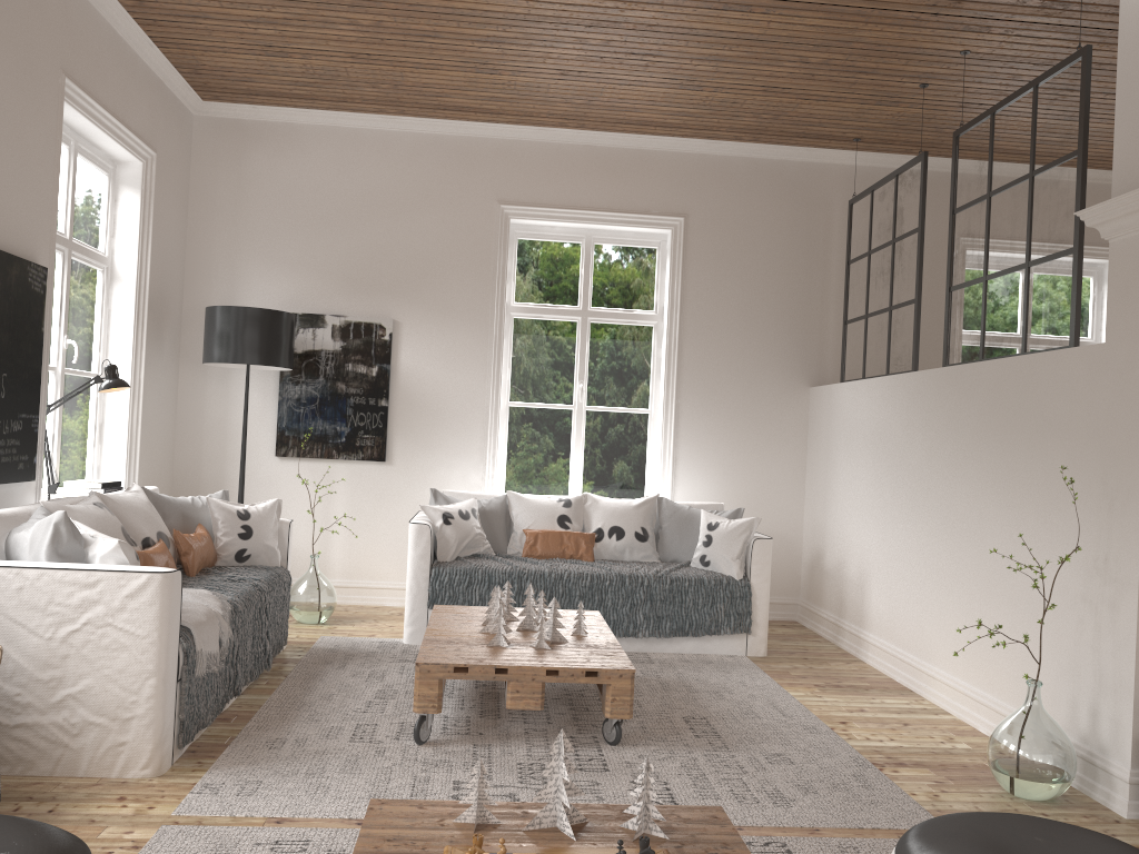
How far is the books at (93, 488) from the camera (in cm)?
500.9
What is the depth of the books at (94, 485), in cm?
500.0
